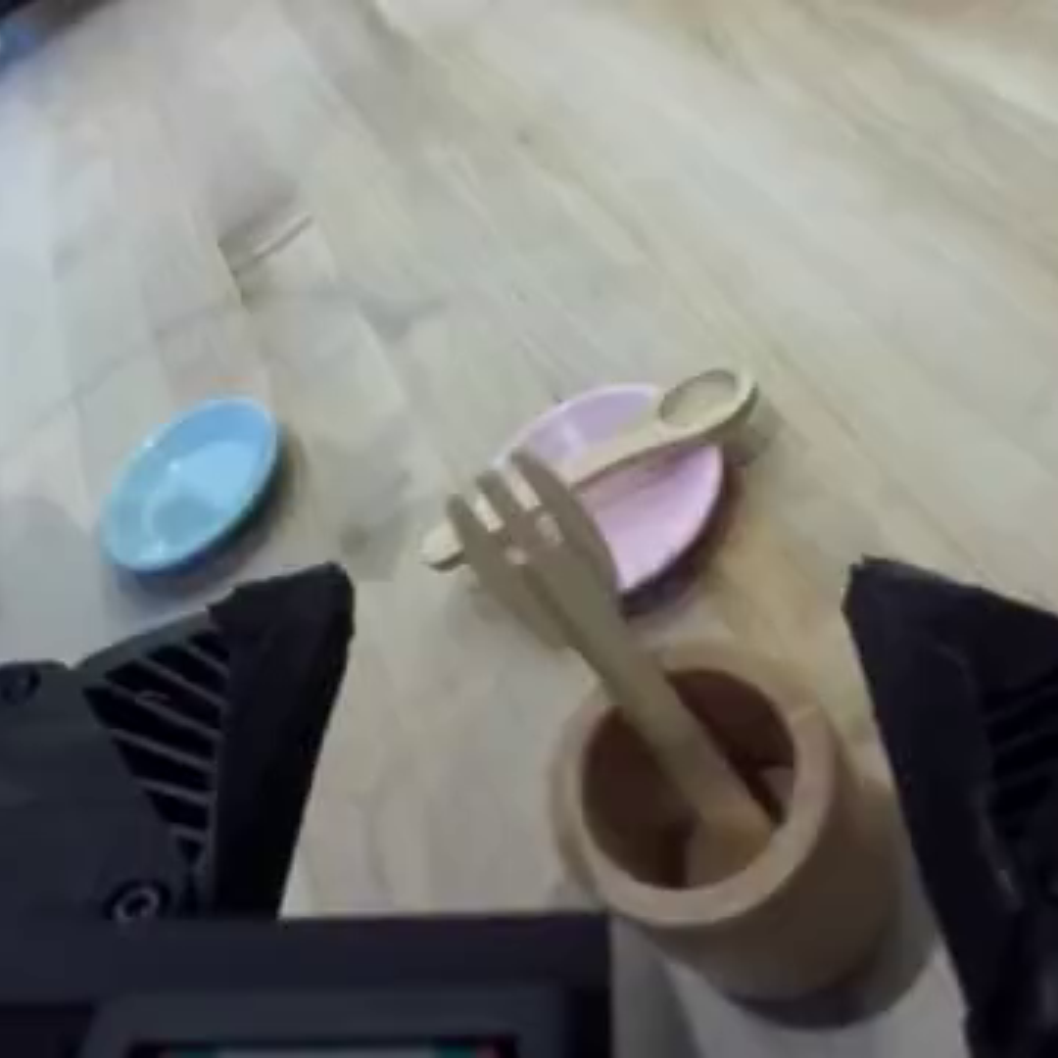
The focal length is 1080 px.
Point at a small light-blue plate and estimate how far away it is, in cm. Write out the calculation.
Location: (186, 483)
Endpoints: (115, 567), (271, 411)
Apparent size = √((271 − 115)² + (567 − 411)²) = 221 px
Physical size ≈ 7.9 cm
Depth = focal length × physical size ÷ apparent size = 1080 × 7.9 ÷ 221 = 38.6 cm
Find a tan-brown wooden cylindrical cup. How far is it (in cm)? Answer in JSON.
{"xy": [794, 906], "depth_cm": 19.3}
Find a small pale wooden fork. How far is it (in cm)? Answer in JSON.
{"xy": [589, 624], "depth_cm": 21.6}
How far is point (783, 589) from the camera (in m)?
0.285
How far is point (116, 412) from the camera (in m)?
0.471
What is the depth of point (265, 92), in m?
0.606
